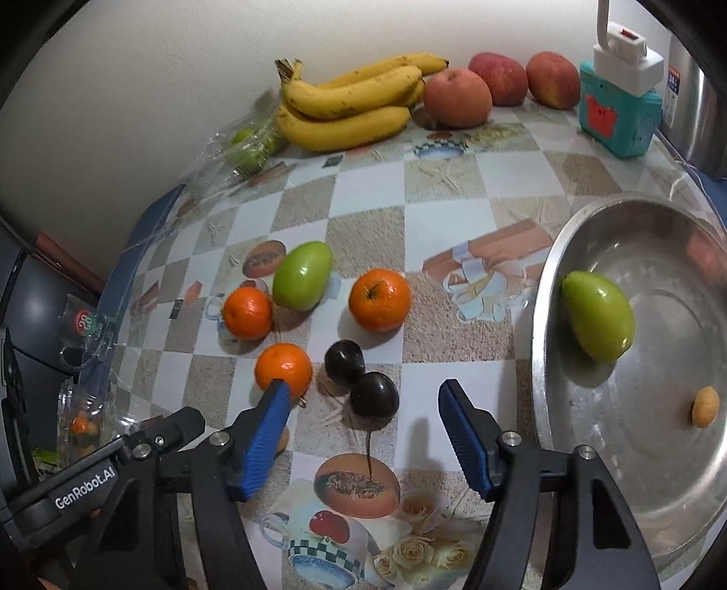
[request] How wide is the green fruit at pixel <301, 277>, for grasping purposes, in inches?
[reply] Roughly 1.4 in.
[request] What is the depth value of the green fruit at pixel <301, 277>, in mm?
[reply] Roughly 177 mm.
